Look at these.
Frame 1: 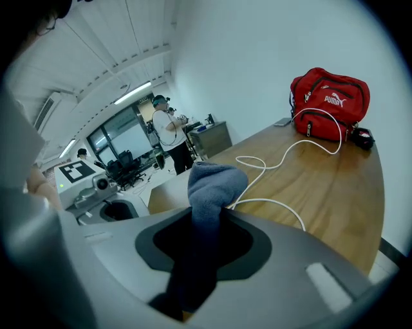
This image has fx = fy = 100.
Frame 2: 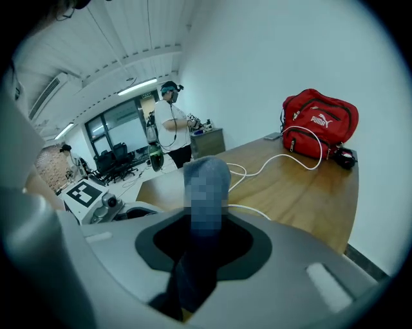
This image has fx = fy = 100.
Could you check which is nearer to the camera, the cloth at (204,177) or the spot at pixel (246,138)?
cloth at (204,177)

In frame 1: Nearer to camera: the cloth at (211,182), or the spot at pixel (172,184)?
cloth at (211,182)

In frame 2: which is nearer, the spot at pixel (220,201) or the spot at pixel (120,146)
spot at pixel (220,201)

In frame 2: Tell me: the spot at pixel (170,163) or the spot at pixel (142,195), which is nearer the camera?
spot at pixel (142,195)

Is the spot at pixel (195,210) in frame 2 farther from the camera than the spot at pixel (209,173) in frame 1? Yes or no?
no

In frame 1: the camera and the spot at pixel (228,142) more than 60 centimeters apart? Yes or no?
yes

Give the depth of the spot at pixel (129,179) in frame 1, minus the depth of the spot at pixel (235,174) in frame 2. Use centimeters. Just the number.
243.7

